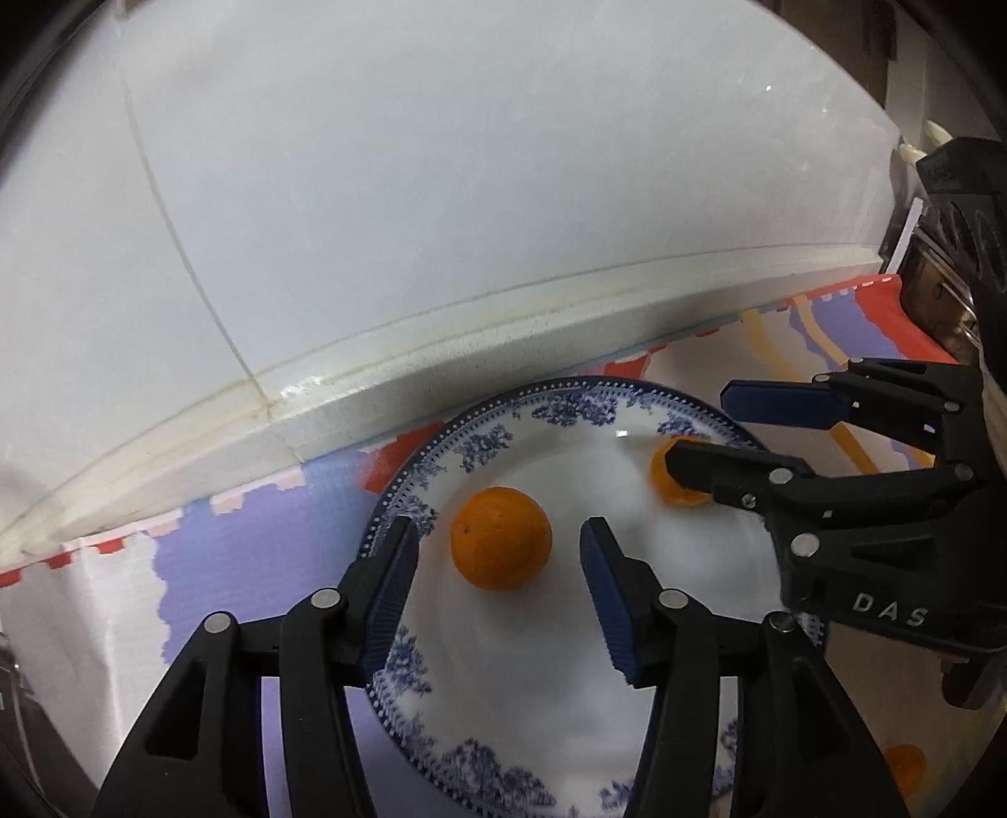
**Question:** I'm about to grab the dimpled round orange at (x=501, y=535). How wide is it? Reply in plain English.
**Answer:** Probably around 3.8 centimeters.

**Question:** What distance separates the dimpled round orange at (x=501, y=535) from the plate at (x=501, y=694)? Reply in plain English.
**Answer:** That's roughly 6.5 centimeters.

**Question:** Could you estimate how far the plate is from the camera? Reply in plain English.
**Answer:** The camera is 12.3 centimeters from the plate.

